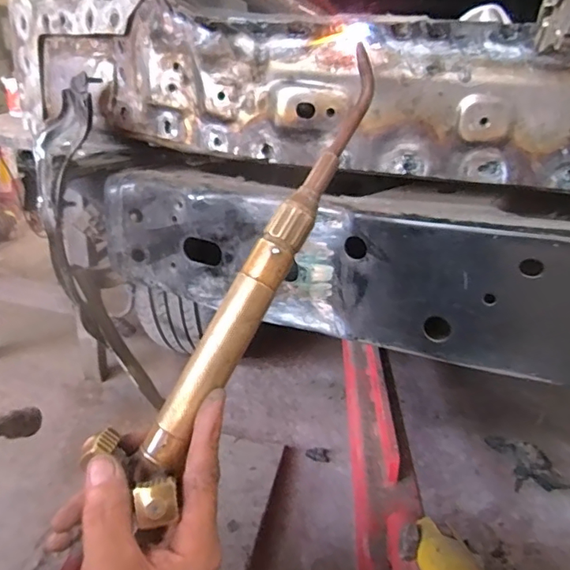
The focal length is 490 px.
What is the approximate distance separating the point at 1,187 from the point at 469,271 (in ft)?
7.05

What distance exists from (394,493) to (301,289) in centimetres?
49.8

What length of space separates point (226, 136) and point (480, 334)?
0.842 ft

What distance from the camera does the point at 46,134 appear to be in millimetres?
488

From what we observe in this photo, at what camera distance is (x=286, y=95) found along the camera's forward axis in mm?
379

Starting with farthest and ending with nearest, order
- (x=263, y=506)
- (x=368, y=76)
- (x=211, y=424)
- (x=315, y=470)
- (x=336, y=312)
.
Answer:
(x=315, y=470), (x=263, y=506), (x=336, y=312), (x=368, y=76), (x=211, y=424)

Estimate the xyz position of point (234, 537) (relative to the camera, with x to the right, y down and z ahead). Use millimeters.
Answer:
(-89, 446, 870)

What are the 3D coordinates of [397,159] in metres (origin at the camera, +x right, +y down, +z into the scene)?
(0.084, -0.094, 0.367)

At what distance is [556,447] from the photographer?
1164mm

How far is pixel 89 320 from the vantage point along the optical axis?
528 mm

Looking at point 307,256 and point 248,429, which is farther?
point 248,429

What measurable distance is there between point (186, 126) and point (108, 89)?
113mm

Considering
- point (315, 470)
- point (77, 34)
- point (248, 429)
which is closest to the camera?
point (77, 34)

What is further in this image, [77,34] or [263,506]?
[263,506]

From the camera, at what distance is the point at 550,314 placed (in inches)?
12.93

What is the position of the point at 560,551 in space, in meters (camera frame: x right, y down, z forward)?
(0.510, 0.494, 0.913)

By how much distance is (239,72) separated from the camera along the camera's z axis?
392mm

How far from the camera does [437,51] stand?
0.34 m

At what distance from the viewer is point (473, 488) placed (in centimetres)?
105.7

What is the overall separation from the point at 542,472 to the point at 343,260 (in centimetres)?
66.8

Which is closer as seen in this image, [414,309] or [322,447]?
[414,309]

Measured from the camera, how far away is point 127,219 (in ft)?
1.53

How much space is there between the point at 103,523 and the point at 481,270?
0.28 metres
